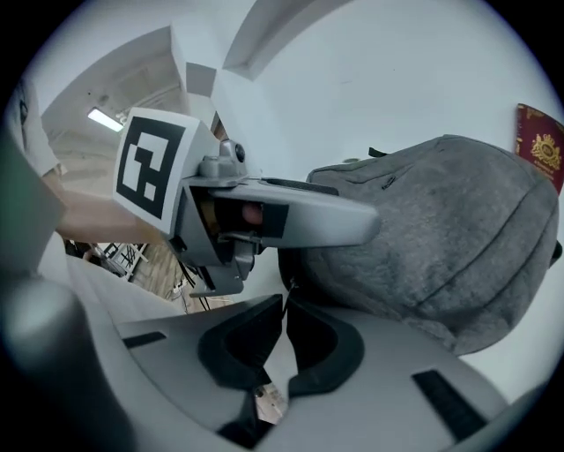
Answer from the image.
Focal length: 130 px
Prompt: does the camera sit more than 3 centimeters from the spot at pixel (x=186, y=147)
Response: yep

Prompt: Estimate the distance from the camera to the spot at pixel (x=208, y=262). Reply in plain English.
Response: That's 9.6 centimeters.

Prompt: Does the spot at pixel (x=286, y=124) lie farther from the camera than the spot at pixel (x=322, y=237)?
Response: yep

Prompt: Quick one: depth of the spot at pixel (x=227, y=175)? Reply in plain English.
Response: That's 9.7 centimeters.

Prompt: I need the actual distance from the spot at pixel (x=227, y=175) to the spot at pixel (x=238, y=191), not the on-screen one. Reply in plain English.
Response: Approximately 3.1 centimeters.

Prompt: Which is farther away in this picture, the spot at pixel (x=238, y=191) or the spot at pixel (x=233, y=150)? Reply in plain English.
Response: My answer is the spot at pixel (x=233, y=150).

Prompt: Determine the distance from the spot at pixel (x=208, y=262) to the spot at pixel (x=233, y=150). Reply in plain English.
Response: Straight line: 10.7 centimeters.

